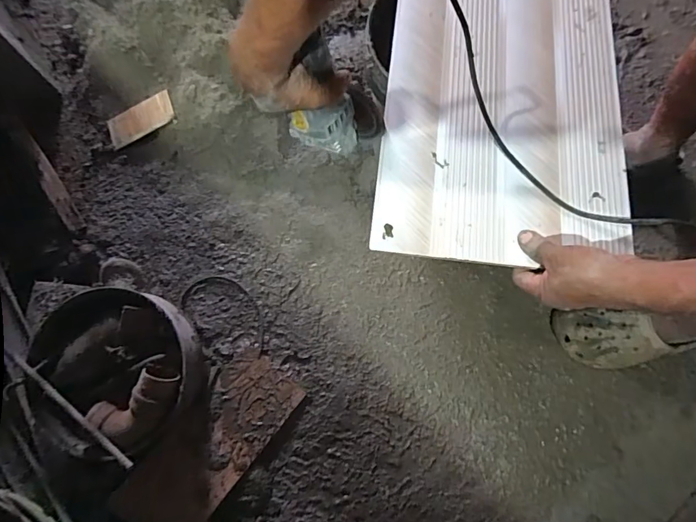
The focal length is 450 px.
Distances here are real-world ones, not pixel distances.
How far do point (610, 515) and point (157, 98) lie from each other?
3.854 feet

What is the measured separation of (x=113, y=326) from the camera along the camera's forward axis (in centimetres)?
73.9

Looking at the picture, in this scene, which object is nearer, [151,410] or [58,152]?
[151,410]

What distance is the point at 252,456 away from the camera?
30.66 inches

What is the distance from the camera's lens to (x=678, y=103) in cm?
74.0

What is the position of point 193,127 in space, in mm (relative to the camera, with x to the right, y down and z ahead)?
(-326, -282, 946)

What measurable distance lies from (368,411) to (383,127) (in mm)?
504

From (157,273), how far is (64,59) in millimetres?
622

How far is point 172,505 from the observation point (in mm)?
752

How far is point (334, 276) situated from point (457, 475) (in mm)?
421

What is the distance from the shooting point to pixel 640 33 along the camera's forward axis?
3.514 feet

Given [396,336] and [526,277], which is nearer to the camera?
[526,277]

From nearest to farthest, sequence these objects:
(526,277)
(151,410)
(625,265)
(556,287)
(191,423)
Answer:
(625,265) < (556,287) < (526,277) < (151,410) < (191,423)

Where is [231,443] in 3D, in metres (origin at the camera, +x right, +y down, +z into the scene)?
(-0.204, 0.320, 0.788)

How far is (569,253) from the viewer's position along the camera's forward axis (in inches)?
17.50

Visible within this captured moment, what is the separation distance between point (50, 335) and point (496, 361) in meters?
0.78

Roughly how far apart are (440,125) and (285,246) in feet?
1.44

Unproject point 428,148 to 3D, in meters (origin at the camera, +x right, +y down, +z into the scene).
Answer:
(0.101, -0.141, 0.563)

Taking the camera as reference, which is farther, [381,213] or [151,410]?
[151,410]

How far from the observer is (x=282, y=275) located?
0.89 m

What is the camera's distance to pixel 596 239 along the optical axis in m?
0.52

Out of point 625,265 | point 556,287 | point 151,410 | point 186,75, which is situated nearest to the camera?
point 625,265

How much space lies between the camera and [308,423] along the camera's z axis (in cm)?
80.7
